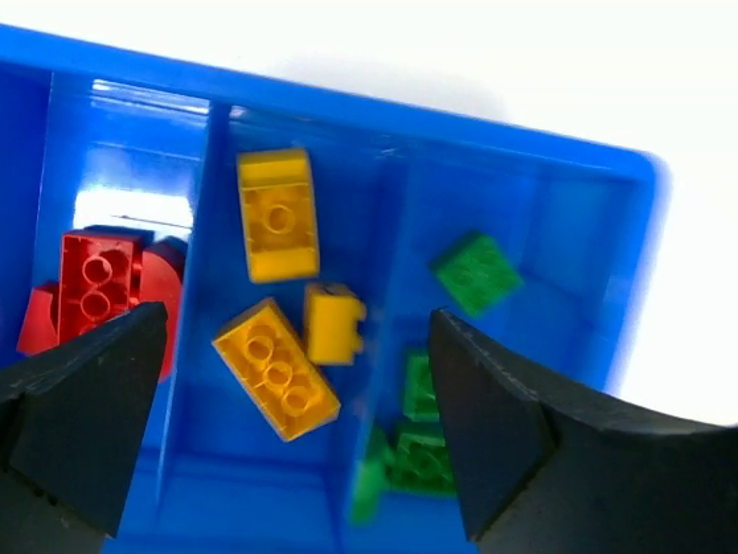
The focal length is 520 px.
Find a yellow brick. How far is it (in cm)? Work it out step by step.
Pixel: (259, 348)
Opposite edges: (239, 316), (313, 427)
Apparent size = sqrt((313 - 239)**2 + (427 - 316)**2) = 133 px
Physical size ~ 6.5 cm
Depth = focal length * physical size / apparent size = 520 * 6.5 / 133 = 25.4 cm
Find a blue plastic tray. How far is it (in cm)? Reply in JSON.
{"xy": [64, 134], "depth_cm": 24.1}
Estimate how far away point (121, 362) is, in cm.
11.7
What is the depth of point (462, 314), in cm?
27.7
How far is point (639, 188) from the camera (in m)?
0.195
